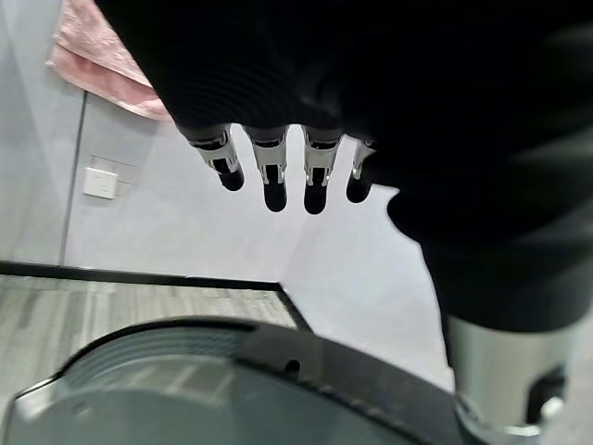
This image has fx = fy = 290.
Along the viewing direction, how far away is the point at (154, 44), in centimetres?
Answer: 6.2 centimetres.
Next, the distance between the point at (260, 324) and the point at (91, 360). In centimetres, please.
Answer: 9.6 centimetres.
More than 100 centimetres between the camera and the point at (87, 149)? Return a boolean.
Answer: False
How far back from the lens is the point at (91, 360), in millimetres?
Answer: 156 millimetres.
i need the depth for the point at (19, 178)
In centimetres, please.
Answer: 72.2 centimetres.
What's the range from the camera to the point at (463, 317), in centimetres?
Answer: 7.3 centimetres.
